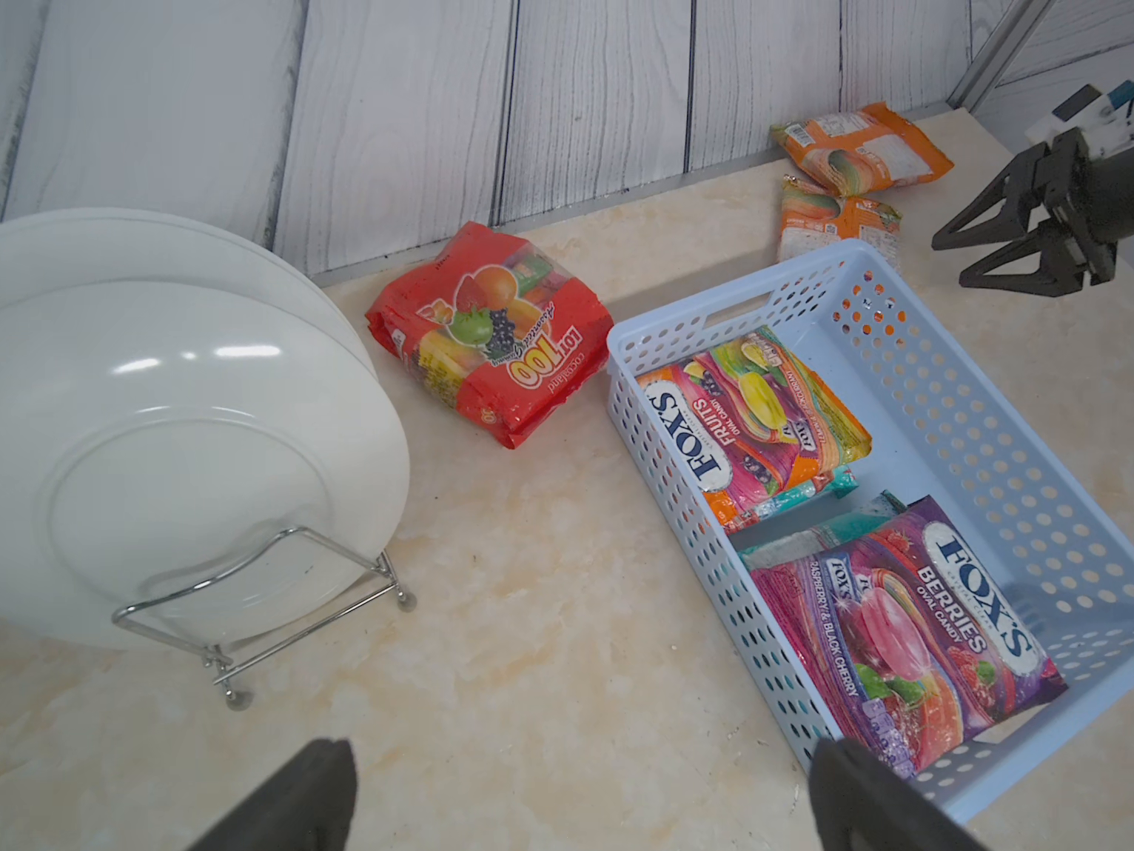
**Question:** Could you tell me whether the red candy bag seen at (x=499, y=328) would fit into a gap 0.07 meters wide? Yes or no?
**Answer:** No

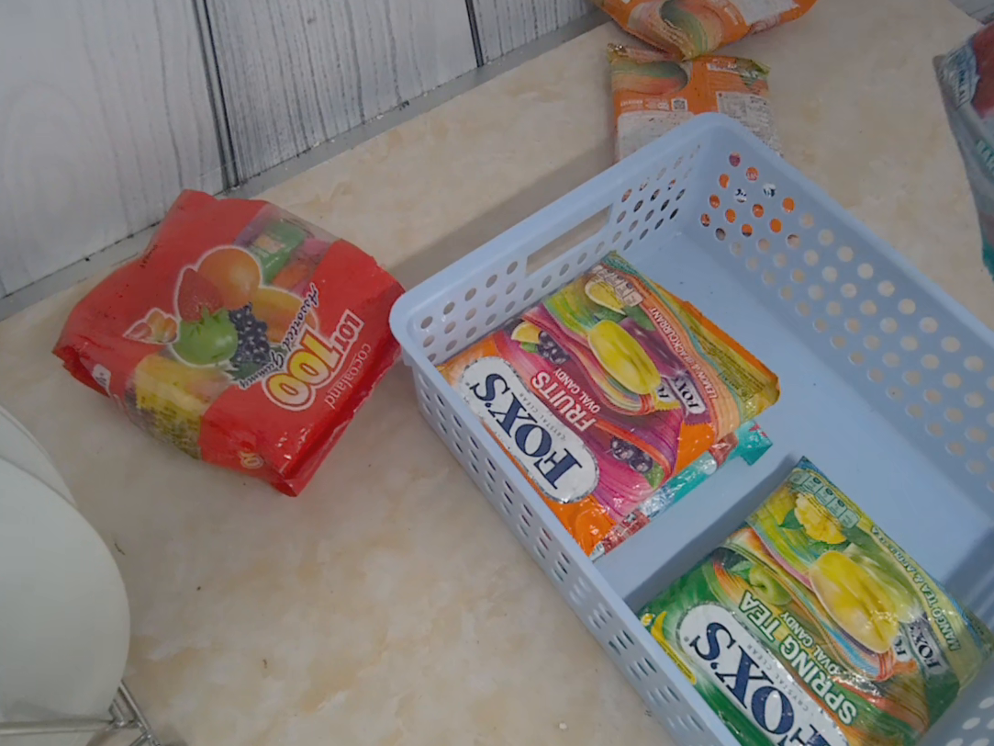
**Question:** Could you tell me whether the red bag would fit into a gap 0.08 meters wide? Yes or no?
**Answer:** No

